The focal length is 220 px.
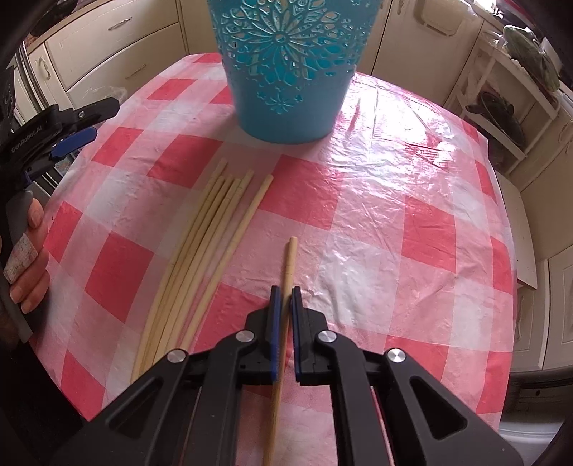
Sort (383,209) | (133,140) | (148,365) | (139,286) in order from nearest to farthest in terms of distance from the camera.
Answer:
(148,365) → (139,286) → (383,209) → (133,140)

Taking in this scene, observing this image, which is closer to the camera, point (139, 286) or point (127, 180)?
point (139, 286)

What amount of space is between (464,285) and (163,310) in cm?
22.2

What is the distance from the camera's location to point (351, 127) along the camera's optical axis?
194mm

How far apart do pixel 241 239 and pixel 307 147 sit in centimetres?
10.1

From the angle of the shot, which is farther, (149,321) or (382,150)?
(382,150)

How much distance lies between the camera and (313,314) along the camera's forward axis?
0.095 m

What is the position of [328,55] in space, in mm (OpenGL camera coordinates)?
(26, 115, -99)

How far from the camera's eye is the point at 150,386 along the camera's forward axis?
0.048m

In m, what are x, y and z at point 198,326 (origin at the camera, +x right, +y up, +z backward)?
(-0.053, -0.052, -0.119)

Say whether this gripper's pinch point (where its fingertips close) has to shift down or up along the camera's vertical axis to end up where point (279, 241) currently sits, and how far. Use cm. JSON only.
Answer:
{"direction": "up", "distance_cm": 3.6}

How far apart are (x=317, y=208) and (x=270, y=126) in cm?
7.9

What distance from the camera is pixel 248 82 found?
0.411 ft

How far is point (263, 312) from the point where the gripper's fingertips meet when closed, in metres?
0.032

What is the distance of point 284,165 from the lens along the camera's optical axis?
170mm

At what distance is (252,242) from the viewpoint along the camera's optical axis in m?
0.143

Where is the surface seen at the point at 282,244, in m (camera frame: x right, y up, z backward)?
(-0.003, -0.003, -0.143)

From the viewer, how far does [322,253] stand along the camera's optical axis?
14.2 centimetres

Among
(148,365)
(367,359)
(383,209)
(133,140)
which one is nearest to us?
(367,359)

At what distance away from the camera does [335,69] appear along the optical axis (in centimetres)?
11.2

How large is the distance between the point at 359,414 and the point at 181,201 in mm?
167

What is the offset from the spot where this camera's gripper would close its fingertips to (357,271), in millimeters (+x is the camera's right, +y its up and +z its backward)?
(45, 16, -8)

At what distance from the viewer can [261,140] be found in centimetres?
18.1

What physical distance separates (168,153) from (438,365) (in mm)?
281

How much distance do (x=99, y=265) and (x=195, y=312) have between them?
0.097 meters

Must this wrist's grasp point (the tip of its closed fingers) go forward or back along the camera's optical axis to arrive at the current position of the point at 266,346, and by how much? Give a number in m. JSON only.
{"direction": "back", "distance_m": 0.055}

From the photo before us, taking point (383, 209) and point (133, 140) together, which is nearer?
point (383, 209)
